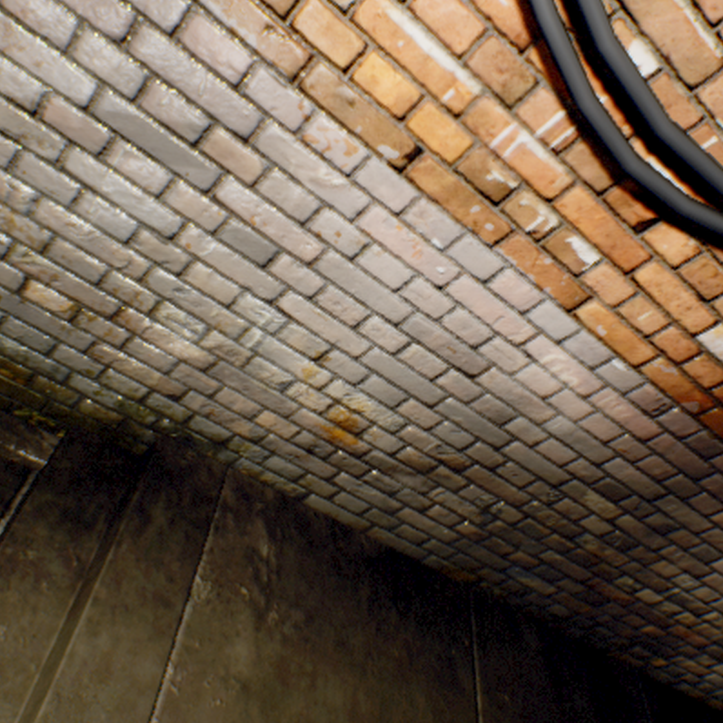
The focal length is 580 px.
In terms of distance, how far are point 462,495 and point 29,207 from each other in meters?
1.68

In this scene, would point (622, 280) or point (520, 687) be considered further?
point (520, 687)

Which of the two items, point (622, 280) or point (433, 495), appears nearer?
point (622, 280)

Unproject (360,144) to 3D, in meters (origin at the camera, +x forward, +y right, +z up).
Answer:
(1.29, 0.00, 0.50)

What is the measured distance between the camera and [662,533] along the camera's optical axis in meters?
2.30

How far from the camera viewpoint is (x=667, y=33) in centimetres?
103

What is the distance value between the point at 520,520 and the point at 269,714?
1.08 m

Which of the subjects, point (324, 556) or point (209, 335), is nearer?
point (209, 335)

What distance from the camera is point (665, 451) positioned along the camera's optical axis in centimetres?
196

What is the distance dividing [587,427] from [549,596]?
1.18m

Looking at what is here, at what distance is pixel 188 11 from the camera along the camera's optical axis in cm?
113

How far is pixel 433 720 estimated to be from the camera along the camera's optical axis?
2211 mm

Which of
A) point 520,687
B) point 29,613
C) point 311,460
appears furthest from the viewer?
point 520,687

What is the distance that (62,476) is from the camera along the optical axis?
6.53 feet

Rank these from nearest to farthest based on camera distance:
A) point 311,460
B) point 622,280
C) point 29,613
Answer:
1. point 622,280
2. point 29,613
3. point 311,460

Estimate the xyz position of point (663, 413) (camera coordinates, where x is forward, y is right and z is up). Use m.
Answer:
(1.83, 0.97, -0.16)

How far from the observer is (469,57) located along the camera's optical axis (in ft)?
3.68

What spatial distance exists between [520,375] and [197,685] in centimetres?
127

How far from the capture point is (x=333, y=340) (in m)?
1.74

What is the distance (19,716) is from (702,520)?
2.25 metres

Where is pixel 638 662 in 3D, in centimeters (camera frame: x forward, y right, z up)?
(314, 145, -155)

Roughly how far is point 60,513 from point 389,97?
1.60m

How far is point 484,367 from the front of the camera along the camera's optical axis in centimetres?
176
